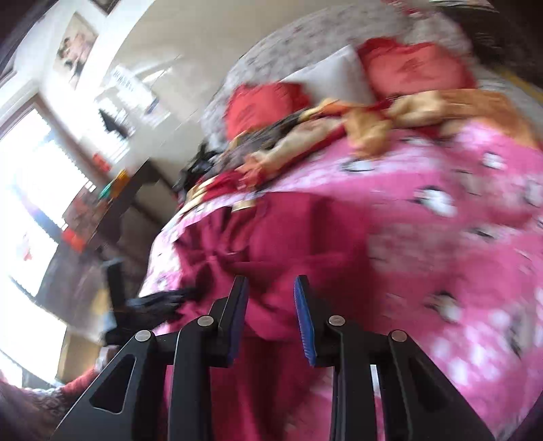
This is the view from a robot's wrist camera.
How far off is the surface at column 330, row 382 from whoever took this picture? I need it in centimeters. It's roughly 16.9 cm from the lens.
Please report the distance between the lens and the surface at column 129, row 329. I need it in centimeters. Maybe 19.5 cm.
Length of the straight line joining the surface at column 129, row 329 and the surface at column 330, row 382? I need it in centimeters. 24.4 cm or so.
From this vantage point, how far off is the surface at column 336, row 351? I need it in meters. That's 0.064 m.
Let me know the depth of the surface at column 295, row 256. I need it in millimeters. Somewhere near 255 mm.
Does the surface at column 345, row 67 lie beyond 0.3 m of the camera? yes
